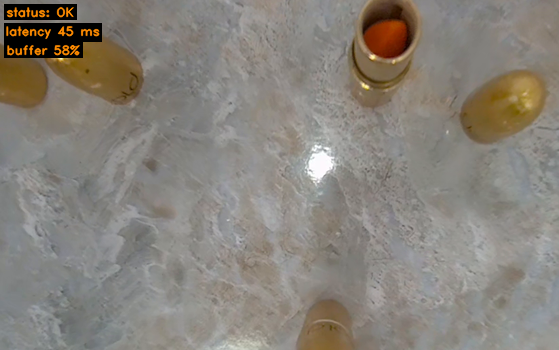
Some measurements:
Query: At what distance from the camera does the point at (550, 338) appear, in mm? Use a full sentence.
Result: In camera coordinates, the point at (550, 338) has a depth of 167 mm.
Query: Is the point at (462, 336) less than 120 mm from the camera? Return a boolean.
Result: False
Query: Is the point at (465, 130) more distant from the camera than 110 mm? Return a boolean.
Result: True
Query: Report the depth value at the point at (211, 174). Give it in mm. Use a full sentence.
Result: By my estimate, the point at (211, 174) is 189 mm from the camera.
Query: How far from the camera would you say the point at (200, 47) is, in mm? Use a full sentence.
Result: In camera coordinates, the point at (200, 47) has a depth of 192 mm.
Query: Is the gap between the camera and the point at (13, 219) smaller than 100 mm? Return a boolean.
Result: False
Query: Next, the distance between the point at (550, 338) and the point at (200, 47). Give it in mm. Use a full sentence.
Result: The actual distance between the point at (550, 338) and the point at (200, 47) is close to 176 mm.
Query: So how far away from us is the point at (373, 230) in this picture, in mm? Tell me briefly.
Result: The camera depth at the point at (373, 230) is 179 mm.
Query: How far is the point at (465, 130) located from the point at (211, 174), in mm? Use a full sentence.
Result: In the real scene, the point at (465, 130) and the point at (211, 174) are separated by 100 mm, point to point.
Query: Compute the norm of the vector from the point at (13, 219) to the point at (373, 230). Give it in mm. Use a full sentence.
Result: The point at (373, 230) lies at a distance from the point at (13, 219) of about 146 mm.
